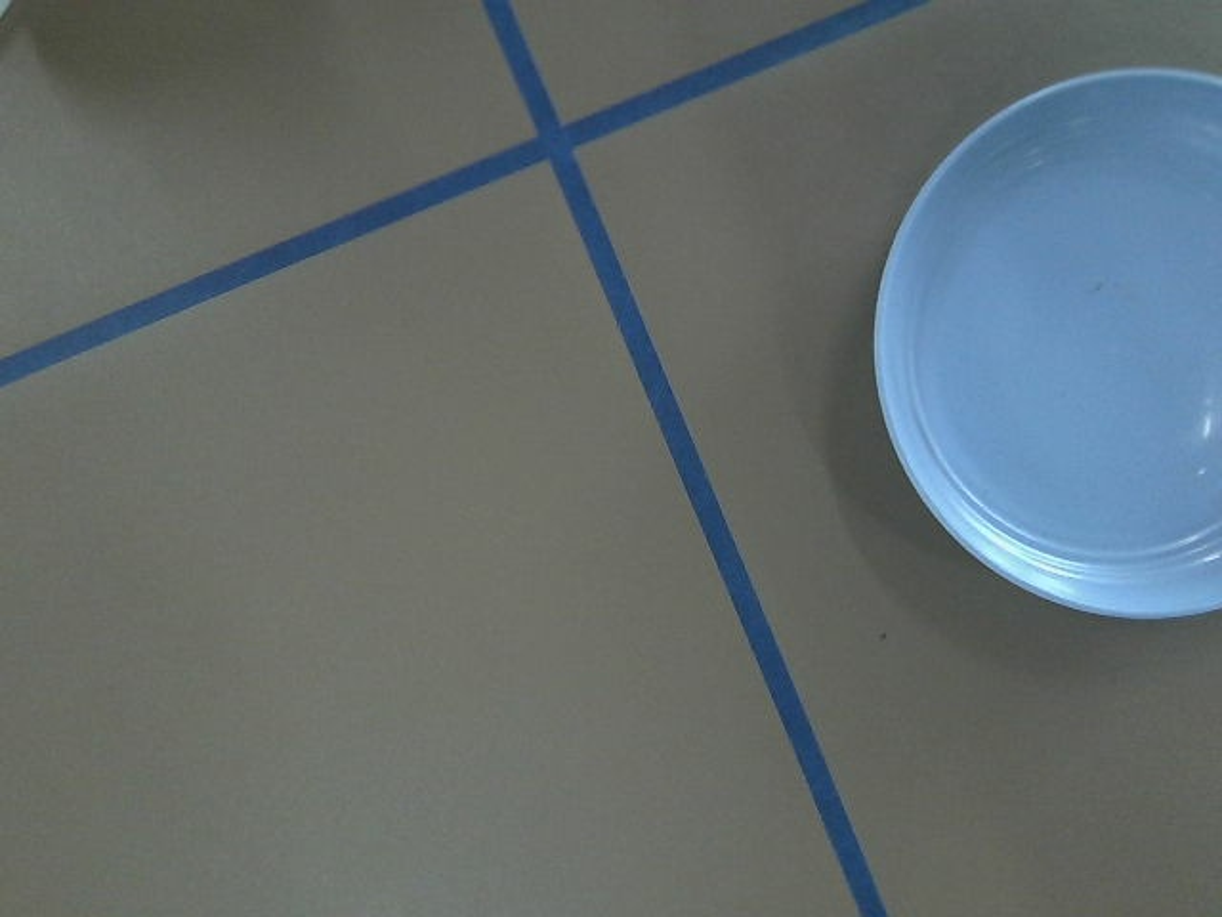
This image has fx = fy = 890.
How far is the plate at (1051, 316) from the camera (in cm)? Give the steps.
Physical size ≈ 19.1 cm
Opposite edges: (1048, 88), (1048, 597)
Size in the image = 597 - 88 = 509 px
Distance from the camera = focal length × physical size / size in the image = 890 × 19.1 / 509 = 33.4 cm
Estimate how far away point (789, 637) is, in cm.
34.3
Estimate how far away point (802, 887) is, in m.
0.341
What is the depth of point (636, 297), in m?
0.341
